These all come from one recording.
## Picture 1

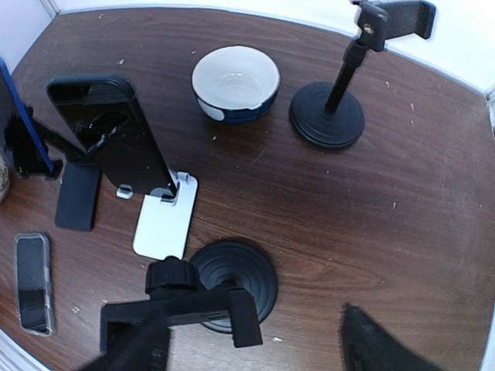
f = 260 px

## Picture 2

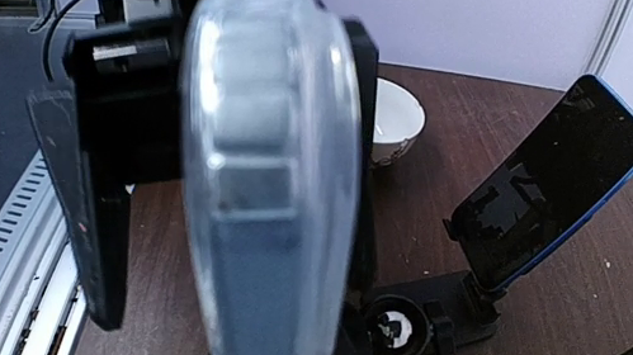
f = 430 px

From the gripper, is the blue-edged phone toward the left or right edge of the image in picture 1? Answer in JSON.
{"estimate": "left"}
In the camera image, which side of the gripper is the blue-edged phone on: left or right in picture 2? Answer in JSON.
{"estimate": "right"}
